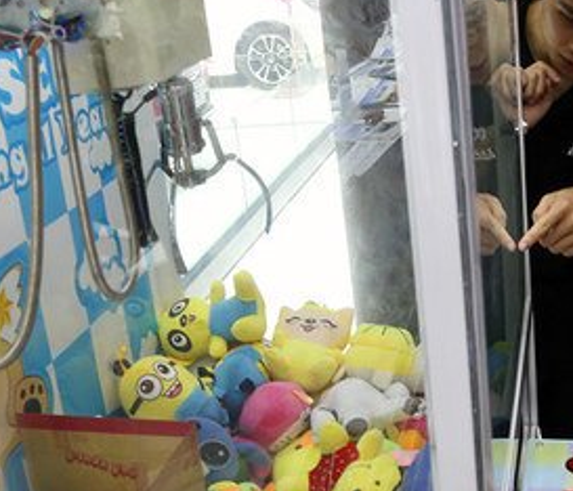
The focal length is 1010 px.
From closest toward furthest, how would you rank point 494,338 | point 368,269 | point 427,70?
point 427,70 → point 494,338 → point 368,269

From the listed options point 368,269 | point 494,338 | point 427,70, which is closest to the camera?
point 427,70

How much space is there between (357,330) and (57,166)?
0.62 meters

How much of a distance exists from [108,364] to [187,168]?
46cm

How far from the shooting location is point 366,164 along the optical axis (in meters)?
1.42

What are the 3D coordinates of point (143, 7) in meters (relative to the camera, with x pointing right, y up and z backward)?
(-0.21, 0.36, -1.59)

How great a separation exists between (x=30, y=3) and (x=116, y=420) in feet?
2.15

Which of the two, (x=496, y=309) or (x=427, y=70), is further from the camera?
(x=496, y=309)

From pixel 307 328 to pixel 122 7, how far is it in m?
0.71

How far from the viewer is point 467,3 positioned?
3.71ft

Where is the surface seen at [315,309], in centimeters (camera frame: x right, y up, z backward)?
(6, -12, -194)

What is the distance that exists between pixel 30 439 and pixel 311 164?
671mm

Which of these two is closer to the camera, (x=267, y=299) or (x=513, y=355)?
(x=513, y=355)

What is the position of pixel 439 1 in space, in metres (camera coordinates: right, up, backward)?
(0.15, 0.23, -0.97)

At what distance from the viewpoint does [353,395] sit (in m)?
1.84

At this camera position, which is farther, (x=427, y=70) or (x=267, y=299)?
(x=267, y=299)

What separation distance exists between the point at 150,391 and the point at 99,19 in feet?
2.59

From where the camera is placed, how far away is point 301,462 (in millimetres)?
1837

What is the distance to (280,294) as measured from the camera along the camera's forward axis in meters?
2.00

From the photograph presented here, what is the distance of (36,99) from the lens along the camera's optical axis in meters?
1.60

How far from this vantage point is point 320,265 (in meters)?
1.80

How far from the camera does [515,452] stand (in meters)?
1.56

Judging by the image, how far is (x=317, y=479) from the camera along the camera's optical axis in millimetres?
1798
